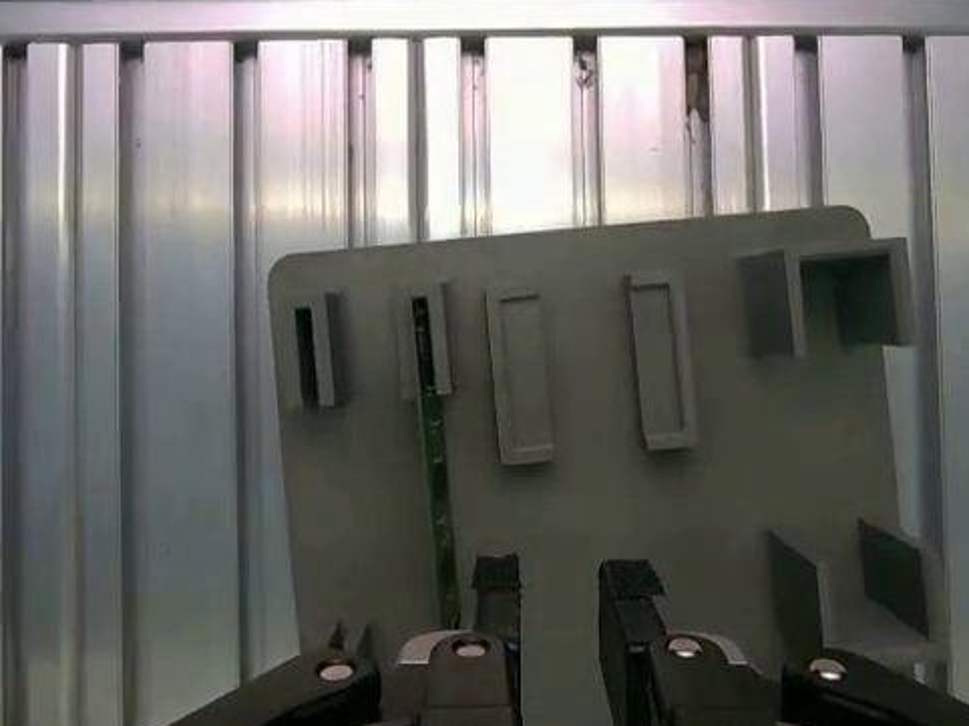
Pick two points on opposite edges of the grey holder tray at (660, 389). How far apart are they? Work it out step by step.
True size ≈ 20.4 cm
Edge pixels: (290, 515), (890, 462)
Size in the image = sqrt((890 - 290)^2 + (515 - 462)^2) = 602 px
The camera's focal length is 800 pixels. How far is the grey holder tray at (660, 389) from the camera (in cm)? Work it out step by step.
Distance = focal length * true size / size in the image = 800 * 20.4 / 602 = 27.1 cm
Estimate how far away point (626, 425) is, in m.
0.267
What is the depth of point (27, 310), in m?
0.272
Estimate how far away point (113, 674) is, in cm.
26.8
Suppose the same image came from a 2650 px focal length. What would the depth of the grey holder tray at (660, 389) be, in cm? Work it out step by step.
Distance = focal length * true size / size in the image = 2650 * 20.4 / 602 = 89.8 cm
